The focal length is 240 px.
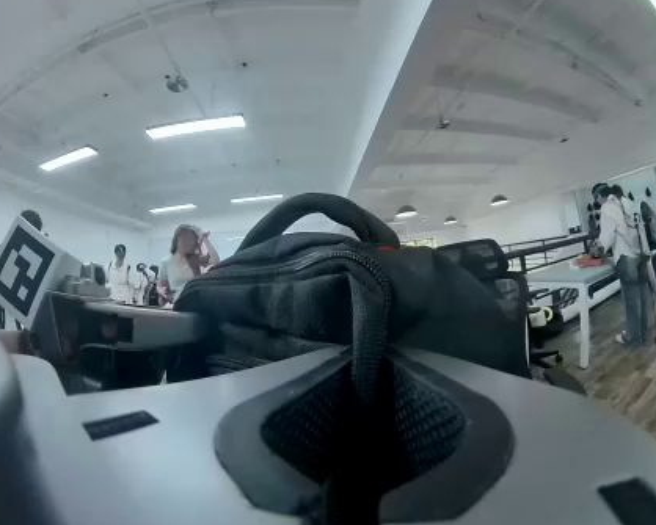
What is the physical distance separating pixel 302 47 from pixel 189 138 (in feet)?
9.153

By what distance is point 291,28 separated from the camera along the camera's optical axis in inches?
73.45

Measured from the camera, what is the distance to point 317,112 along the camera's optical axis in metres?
3.453

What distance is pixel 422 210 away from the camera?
6.487 meters

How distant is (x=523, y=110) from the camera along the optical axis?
3.021 meters

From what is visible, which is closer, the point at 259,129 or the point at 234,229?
the point at 259,129

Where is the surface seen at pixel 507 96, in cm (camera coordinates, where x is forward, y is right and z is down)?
(258.6, 286.2, -267.9)

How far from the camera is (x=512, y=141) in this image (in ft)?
13.773

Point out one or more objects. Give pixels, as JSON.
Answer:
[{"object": "bag", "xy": [314, 284]}]

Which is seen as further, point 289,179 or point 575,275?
point 289,179

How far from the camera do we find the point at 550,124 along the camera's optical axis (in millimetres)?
3304

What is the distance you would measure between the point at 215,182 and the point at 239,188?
68.6 centimetres

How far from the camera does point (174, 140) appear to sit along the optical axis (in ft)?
12.385

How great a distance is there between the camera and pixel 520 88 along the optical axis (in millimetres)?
2478

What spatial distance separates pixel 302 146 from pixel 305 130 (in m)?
0.577

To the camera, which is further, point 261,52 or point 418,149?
point 418,149

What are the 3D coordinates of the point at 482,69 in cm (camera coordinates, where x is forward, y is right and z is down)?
(225.1, 213.1, -274.0)

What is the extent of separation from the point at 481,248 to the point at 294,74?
3.176 m
